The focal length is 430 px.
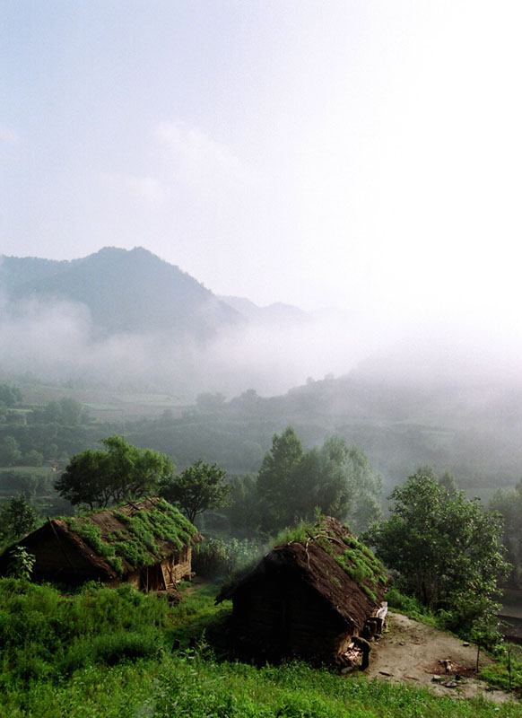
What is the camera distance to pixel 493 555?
22281 mm

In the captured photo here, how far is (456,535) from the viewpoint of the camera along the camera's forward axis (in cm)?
2300

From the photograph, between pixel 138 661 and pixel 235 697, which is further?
pixel 138 661

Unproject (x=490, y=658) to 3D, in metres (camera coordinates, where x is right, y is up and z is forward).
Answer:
(7.81, -10.19, 14.82)

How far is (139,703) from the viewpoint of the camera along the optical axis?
7.86 m

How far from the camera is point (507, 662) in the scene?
13.8m

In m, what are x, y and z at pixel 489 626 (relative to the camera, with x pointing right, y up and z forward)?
(8.00, -9.38, 15.24)

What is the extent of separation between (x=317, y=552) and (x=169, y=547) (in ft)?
35.5

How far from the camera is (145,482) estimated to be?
122 ft

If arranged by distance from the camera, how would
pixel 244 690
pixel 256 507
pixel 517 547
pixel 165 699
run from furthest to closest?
pixel 256 507
pixel 517 547
pixel 244 690
pixel 165 699

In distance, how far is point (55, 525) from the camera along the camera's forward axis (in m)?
18.7

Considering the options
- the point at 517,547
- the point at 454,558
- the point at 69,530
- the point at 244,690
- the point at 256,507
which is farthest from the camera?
the point at 256,507

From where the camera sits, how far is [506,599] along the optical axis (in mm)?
39750

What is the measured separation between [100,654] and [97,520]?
34.0ft

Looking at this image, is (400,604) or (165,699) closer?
(165,699)

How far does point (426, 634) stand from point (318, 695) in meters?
9.21

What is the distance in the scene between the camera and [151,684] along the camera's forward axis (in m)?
9.04

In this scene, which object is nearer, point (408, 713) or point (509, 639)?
point (408, 713)

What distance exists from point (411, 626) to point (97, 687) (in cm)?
1387

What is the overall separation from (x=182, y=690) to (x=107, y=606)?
24.1ft

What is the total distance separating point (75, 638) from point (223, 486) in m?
27.6

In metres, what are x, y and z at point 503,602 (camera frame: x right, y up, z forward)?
(22.00, -22.08, 39.44)

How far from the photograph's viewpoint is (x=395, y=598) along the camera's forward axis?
2125cm
